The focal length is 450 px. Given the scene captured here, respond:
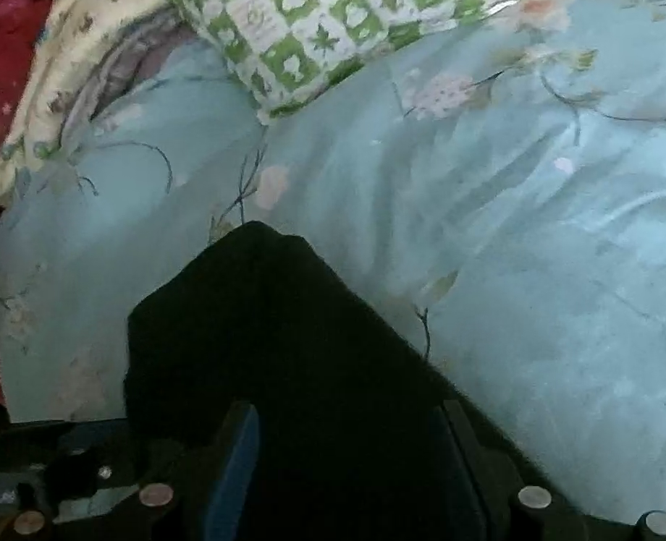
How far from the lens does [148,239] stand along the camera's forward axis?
309 mm

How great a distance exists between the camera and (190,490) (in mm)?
78

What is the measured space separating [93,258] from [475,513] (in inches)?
12.53

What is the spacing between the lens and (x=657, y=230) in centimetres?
15.9

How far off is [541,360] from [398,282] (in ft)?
0.258

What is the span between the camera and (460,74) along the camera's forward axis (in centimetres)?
28.3

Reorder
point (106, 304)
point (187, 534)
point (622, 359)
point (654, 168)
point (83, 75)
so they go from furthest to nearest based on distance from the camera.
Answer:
point (83, 75) > point (106, 304) > point (654, 168) > point (622, 359) > point (187, 534)

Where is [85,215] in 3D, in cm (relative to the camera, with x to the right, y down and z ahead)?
(-19.8, -4.7, 31.7)

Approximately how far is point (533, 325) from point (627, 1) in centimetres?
28.7

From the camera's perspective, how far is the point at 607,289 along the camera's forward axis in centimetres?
15.7

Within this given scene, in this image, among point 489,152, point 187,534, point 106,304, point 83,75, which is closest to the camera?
point 187,534

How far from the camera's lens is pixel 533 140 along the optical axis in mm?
218

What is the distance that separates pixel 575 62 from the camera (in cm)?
23.5

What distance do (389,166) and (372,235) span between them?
1.98 inches

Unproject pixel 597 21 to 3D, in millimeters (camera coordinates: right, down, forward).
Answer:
(192, -188, 248)

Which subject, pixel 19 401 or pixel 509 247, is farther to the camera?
pixel 19 401

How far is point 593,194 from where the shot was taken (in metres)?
0.180

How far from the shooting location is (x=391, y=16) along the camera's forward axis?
0.330 meters

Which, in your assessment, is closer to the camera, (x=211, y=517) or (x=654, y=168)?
(x=211, y=517)

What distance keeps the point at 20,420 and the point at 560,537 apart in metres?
0.357

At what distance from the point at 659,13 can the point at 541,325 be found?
27.6 centimetres

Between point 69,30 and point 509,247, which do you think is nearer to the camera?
point 509,247

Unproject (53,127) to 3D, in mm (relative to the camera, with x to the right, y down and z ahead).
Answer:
(-279, -147, 367)
